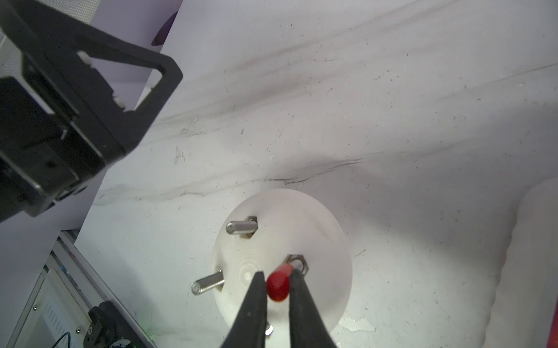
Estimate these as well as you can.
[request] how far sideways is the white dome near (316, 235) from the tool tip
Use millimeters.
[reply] Right by 27 mm
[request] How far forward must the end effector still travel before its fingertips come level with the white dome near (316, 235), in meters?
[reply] 0.038 m
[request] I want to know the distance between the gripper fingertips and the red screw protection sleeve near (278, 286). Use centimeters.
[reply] 1.0 cm
